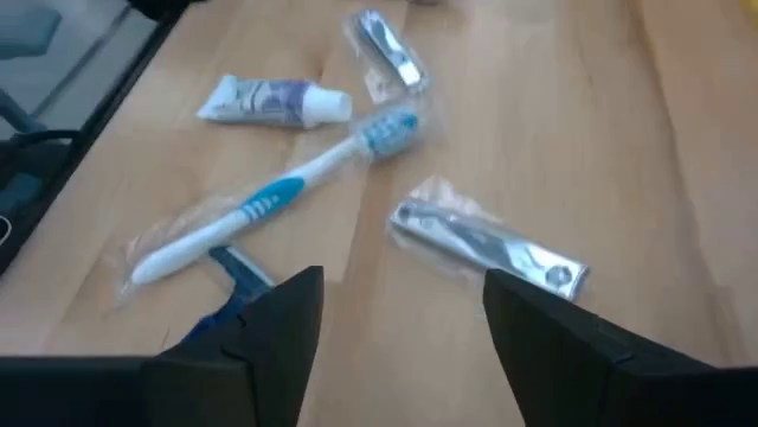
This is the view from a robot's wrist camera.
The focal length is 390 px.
Input: Which direction, right or left, do you sweep the white tube to get it closer to the gripper, as the camera sees it?
Output: right
Input: From the wrist camera's view, on which side of the gripper, left or right, could another object sit while sharing the white tube's side?
Output: left
